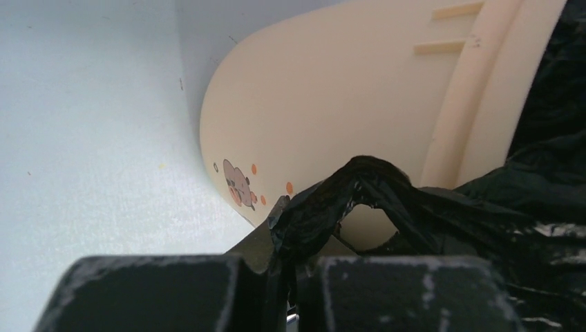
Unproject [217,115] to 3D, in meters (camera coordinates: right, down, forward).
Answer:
(-0.058, -0.039, 0.222)

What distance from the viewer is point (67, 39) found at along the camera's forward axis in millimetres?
202

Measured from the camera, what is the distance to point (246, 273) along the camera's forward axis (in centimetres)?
3.8

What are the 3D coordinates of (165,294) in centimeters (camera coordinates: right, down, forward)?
(-1.4, 1.3, 3.1)

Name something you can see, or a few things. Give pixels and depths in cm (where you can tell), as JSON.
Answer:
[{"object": "bag", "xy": [369, 185]}, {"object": "bin", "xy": [332, 104], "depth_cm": 13.0}]

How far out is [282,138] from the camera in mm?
155

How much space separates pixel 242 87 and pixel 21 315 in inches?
9.42

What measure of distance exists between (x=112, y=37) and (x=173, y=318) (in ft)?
0.825

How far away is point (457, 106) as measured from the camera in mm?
90

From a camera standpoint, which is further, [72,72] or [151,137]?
[151,137]

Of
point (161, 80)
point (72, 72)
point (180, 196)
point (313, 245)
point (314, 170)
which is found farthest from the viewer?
point (180, 196)

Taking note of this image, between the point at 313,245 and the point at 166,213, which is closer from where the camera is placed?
the point at 313,245

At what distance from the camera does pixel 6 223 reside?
0.204 meters

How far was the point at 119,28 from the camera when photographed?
8.64 inches

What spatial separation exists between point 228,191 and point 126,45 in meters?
0.136

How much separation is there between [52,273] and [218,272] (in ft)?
0.905

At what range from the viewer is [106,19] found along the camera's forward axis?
0.700 feet

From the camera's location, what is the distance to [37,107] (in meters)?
0.201
